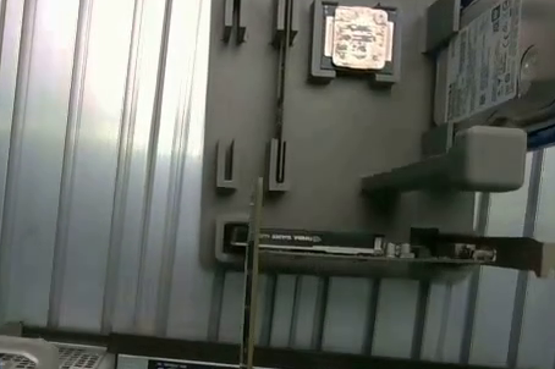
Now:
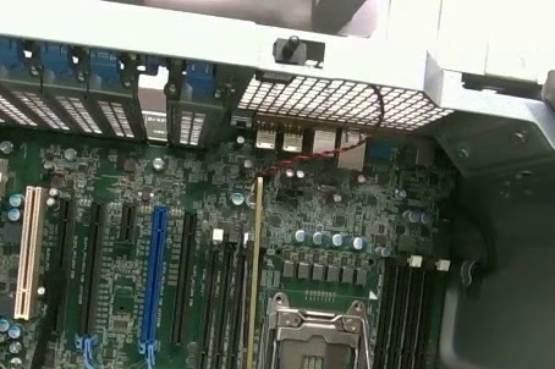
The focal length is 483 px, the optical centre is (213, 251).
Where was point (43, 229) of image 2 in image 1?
out of view
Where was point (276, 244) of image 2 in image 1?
out of view
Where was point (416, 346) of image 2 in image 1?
out of view
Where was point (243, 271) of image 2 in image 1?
out of view
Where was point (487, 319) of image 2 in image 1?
out of view
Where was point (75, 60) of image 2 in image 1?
out of view
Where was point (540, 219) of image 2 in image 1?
out of view
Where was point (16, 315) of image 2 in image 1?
out of view
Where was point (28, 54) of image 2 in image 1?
out of view
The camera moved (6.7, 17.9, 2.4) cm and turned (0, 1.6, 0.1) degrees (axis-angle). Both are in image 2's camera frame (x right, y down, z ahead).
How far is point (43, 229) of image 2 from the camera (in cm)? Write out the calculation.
In image 1: out of view, so can't triangulate
Estimated depth ~ 32.1 cm
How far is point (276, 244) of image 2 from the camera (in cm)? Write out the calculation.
In image 1: out of view, so can't triangulate
Estimated depth ~ 33.4 cm
